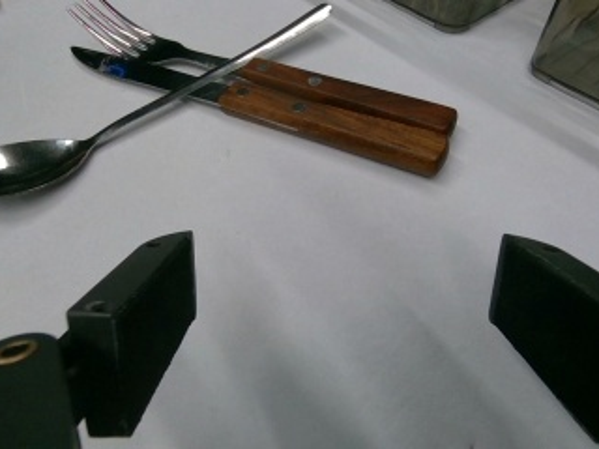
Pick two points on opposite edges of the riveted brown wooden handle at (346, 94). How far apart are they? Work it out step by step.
Real size: about 9.7 cm
Edges: (241, 68), (455, 122)
Apparent size = sqrt((455 - 241)^2 + (122 - 68)^2) = 221 px
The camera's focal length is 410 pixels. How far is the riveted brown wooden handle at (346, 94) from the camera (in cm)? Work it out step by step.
Depth = focal length * real size / apparent size = 410 * 9.7 / 221 = 18.0 cm
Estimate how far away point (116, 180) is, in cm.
16.3
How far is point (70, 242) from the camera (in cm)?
14.7
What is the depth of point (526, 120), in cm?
16.5
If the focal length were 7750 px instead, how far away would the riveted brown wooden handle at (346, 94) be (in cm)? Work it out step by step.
Depth = focal length * real size / apparent size = 7750 * 9.7 / 221 = 340.2 cm
